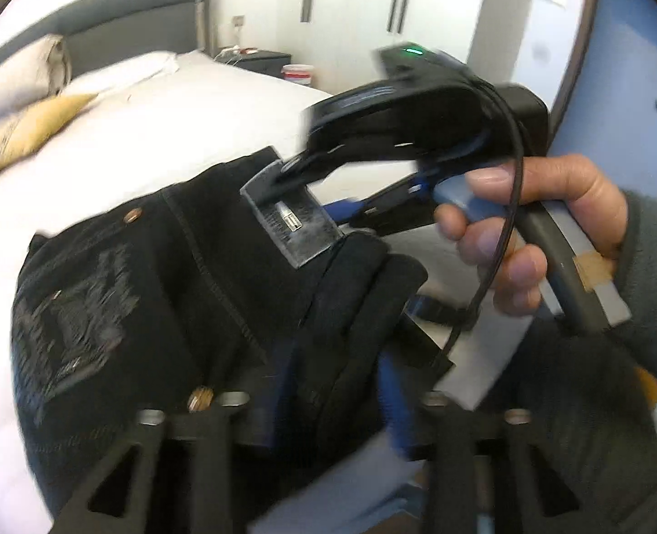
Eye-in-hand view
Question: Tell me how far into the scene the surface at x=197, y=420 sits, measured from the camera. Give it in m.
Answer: 0.067m

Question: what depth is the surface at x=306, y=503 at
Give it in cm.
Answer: 12.5cm

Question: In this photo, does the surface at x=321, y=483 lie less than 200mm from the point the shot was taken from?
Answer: yes

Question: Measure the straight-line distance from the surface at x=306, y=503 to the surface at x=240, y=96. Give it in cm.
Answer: 77.5cm

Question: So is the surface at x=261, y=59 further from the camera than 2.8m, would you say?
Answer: no

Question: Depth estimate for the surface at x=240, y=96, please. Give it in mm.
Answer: 591mm

